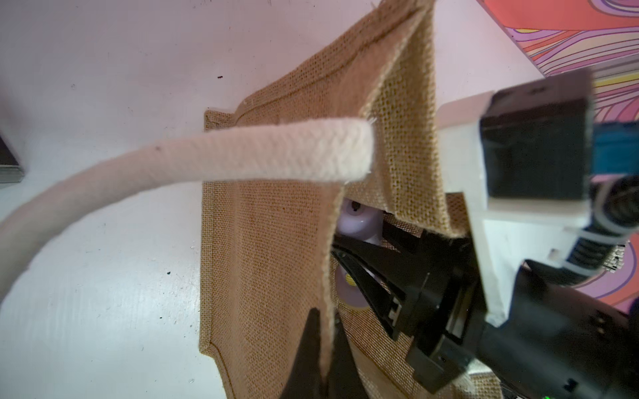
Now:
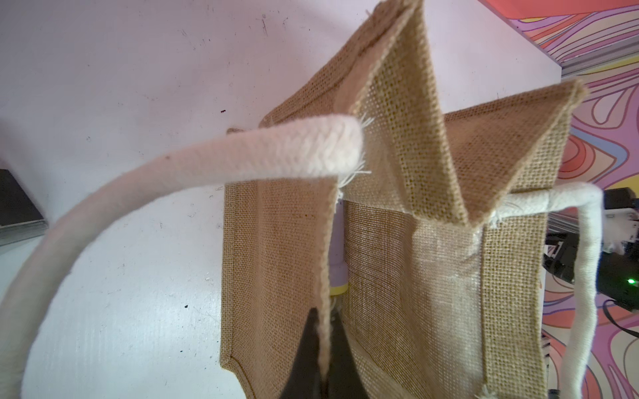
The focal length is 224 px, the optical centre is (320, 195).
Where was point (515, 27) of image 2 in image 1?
[510, 36]
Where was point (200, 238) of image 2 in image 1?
[187, 206]
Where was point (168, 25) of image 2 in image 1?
out of view
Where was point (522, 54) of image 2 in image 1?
[514, 63]
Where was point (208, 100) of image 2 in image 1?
[204, 65]
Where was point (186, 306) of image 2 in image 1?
[168, 273]
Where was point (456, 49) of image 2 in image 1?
[453, 49]
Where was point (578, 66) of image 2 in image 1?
hidden
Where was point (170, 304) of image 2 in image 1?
[152, 269]
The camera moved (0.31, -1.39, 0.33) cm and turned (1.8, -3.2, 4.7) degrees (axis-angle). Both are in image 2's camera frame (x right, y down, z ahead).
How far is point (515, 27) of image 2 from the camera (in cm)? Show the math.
In image 1: (510, 36)
Lens distortion: small, but non-square pixels can throw off triangulation
Estimated depth ≈ 53.0 cm
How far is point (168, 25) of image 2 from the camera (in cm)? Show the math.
In image 1: out of view, so can't triangulate
Estimated depth ≈ 21.9 cm
